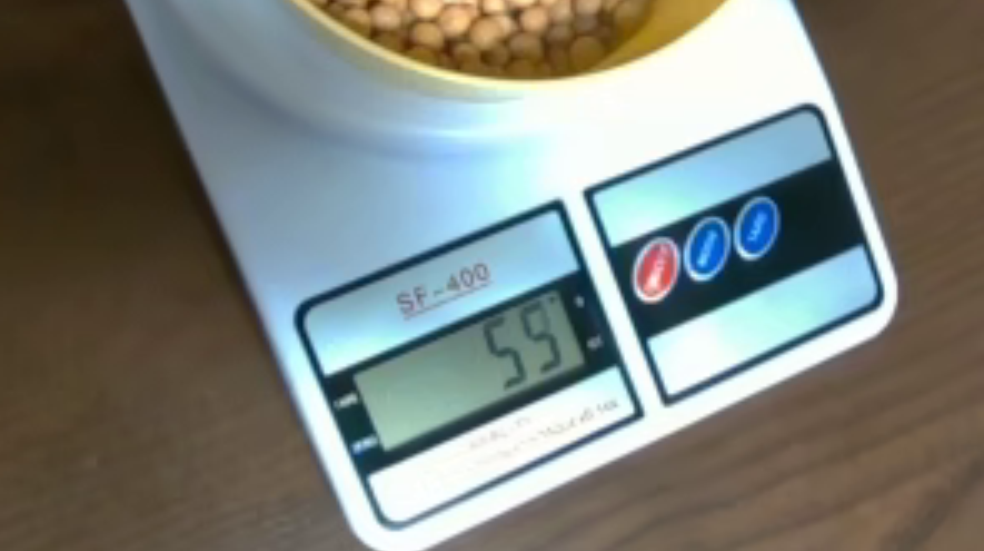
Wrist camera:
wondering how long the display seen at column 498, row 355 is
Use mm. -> 51mm
